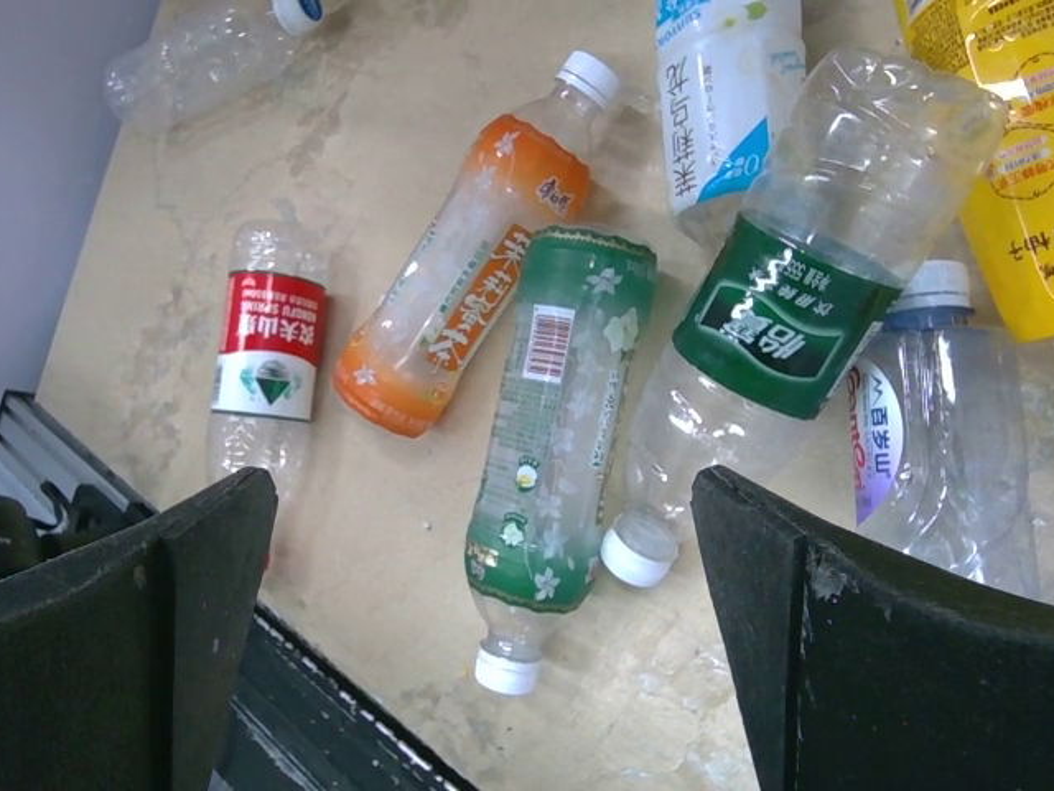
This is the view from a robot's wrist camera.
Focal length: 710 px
What's the span of the green flowered bottle at column 585, row 295 along its longest direction? Report lengths in meters. Answer: Roughly 0.216 m.
depth of the orange bottle at column 521, row 188
Report lengths in meters. Answer: The camera is 0.346 m from the orange bottle at column 521, row 188.
To pick up the green flowered bottle at column 585, row 295, how wide is it across? Report lengths in meters. Answer: I'd estimate 0.055 m.
